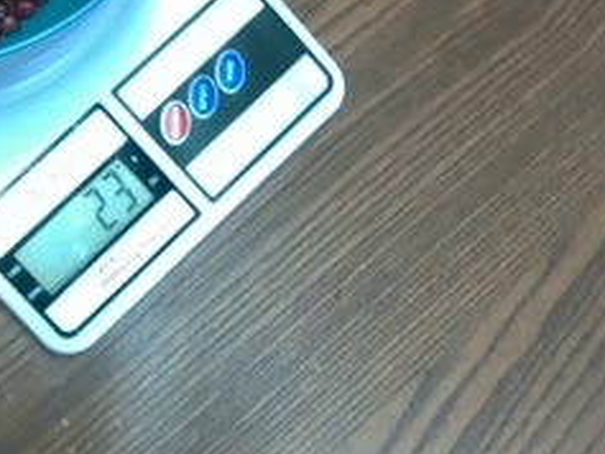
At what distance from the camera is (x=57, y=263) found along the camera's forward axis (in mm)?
285

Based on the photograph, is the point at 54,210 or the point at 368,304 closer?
the point at 54,210

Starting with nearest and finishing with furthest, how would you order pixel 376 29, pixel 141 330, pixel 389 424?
pixel 141 330, pixel 389 424, pixel 376 29

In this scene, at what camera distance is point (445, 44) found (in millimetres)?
360

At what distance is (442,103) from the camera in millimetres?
356

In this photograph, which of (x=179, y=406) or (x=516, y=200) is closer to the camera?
(x=179, y=406)

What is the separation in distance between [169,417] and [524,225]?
16.1 cm

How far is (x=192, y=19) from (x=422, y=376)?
16.2 cm

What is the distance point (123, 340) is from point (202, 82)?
100mm

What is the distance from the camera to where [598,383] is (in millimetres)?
358

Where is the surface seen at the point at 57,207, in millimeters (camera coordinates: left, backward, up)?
(87, -286, 7)

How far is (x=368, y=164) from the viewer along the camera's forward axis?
0.343 meters

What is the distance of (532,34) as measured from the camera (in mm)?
371

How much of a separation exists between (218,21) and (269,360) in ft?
0.424

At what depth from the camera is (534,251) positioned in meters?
0.358

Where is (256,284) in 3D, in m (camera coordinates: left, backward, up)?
(0.019, -0.323, -0.022)

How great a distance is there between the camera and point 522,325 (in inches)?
13.87

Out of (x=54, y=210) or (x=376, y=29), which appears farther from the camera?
(x=376, y=29)

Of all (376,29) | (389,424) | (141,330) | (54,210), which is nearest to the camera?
(54,210)

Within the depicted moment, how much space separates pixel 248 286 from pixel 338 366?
4.6 cm

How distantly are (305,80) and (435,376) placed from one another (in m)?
0.125

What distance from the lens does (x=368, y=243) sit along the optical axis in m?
0.339

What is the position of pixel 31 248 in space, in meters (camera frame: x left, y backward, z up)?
(0.095, -0.282, -0.008)
